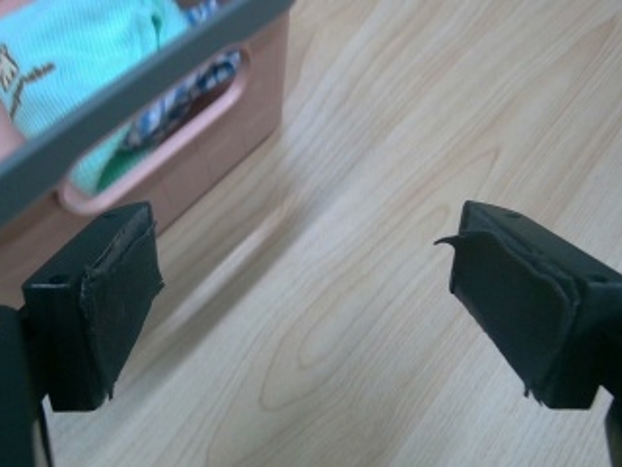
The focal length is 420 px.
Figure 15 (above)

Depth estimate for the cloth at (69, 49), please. Around 8.0 inches.
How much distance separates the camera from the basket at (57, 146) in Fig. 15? Around 4.4 inches.
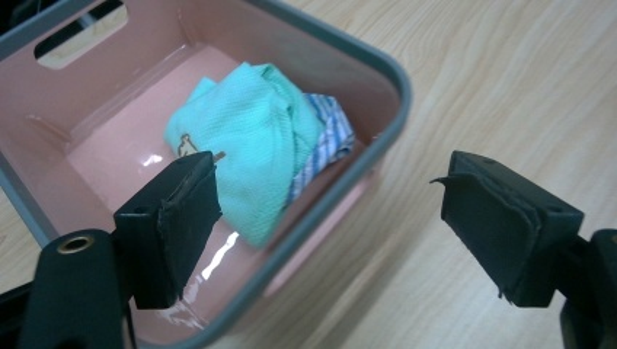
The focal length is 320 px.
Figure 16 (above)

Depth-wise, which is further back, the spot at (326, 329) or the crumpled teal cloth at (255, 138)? The crumpled teal cloth at (255, 138).
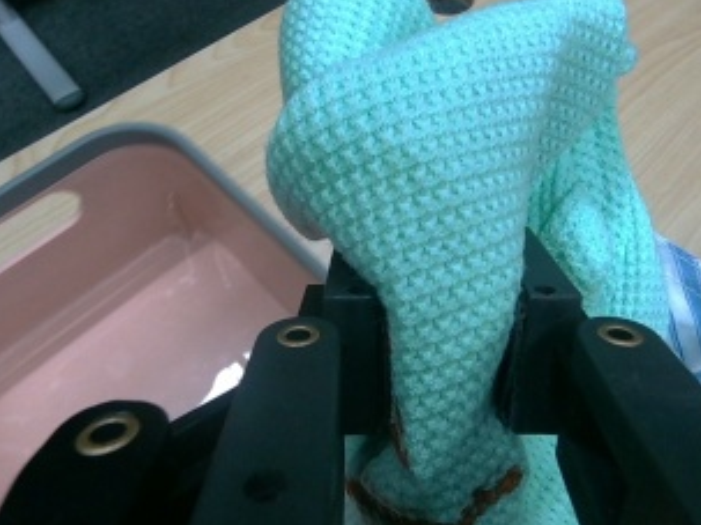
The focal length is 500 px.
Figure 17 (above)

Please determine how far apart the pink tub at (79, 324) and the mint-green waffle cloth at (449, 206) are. Around 11.2 inches.
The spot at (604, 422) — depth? Around 2.4 inches.
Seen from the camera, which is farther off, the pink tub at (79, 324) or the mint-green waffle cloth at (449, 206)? The pink tub.
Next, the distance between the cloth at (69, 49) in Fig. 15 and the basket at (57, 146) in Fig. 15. Around 5.0 inches.
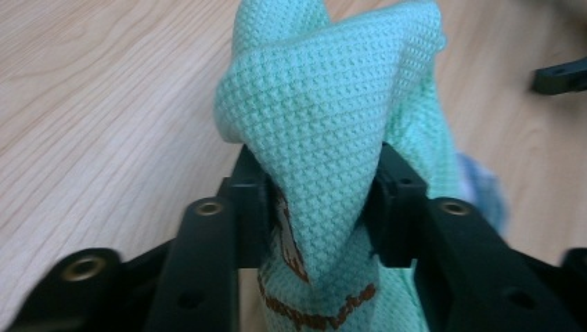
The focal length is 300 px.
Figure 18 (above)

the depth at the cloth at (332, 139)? Around 3.2 inches.
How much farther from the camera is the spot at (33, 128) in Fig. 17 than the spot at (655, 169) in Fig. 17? Around 40.8 inches.
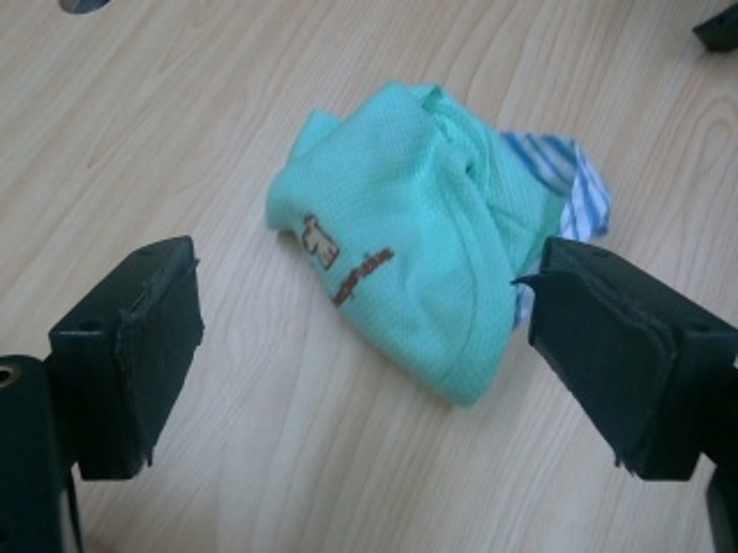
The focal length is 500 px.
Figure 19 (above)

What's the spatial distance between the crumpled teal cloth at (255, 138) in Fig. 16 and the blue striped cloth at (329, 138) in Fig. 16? Around 2.3 inches.
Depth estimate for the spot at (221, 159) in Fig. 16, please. Around 8.5 inches.
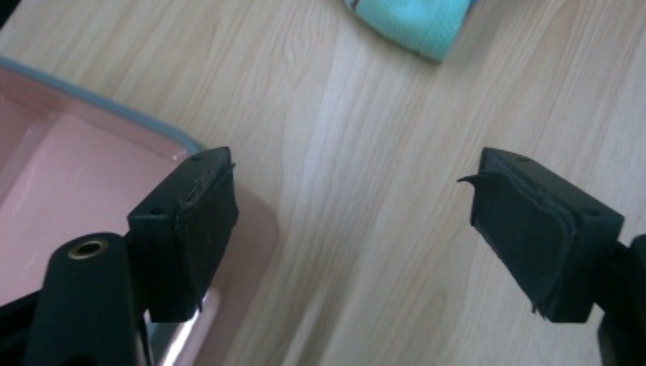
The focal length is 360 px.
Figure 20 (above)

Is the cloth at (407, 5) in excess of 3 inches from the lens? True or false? True.
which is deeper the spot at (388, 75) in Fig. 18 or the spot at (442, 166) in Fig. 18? The spot at (442, 166) in Fig. 18.
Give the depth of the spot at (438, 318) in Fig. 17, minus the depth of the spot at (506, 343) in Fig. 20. -3.7 inches.
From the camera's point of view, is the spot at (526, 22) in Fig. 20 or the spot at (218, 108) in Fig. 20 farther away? The spot at (218, 108) in Fig. 20.
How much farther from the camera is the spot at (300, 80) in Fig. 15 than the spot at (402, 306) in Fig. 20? 2.3 inches.
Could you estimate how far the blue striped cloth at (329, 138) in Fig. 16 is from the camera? Around 8.5 inches.
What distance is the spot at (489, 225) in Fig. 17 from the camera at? Around 3.1 inches.
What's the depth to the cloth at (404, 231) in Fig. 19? Around 8.0 inches.
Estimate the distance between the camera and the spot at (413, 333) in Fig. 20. Around 7.4 inches.
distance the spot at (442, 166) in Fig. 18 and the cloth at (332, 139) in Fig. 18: Around 2.9 inches.
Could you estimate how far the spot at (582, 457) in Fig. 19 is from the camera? Around 7.9 inches.
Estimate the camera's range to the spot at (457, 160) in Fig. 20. Around 8.0 inches.
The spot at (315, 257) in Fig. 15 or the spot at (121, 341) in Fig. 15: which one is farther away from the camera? The spot at (315, 257) in Fig. 15.
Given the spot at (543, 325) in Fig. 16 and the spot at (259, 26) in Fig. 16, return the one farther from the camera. The spot at (259, 26) in Fig. 16.
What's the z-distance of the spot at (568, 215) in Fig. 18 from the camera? Around 6.8 inches.
